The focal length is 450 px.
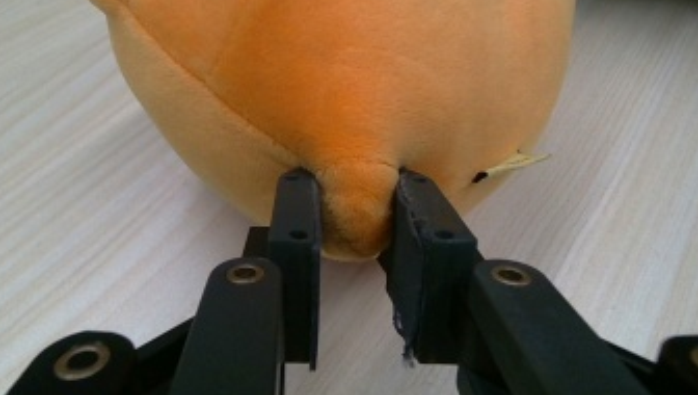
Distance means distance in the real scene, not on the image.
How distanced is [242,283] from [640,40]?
0.866 feet

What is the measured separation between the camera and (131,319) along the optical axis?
0.148 metres

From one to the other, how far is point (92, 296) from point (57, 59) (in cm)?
13.7

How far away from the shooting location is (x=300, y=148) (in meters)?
0.091

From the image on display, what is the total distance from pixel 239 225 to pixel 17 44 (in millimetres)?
168

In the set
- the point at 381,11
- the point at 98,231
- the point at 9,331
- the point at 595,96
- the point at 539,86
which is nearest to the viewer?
the point at 381,11

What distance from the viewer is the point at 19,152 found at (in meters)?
0.182

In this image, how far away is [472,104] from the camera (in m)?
0.099

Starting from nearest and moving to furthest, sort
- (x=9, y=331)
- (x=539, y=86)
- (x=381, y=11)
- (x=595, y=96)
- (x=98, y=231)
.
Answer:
(x=381, y=11)
(x=539, y=86)
(x=9, y=331)
(x=98, y=231)
(x=595, y=96)

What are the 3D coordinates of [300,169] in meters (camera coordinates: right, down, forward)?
(-0.010, -0.006, 0.093)

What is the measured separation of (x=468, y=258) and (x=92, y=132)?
180 mm

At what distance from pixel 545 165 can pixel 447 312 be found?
0.452 ft

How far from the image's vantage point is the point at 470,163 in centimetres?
11.0

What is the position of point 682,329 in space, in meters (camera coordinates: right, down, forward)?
(0.110, 0.044, 0.159)

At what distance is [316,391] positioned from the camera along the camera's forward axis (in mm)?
140

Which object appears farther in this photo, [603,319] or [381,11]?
[603,319]

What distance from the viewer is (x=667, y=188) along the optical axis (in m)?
0.192

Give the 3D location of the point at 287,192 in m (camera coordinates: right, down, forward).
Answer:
(-0.012, -0.001, 0.086)

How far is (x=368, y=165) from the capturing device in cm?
8.9

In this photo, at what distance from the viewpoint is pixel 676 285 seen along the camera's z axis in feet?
0.551

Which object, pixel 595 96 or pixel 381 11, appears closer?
pixel 381 11

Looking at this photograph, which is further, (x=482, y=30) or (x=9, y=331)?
(x=9, y=331)

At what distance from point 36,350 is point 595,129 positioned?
0.772 ft
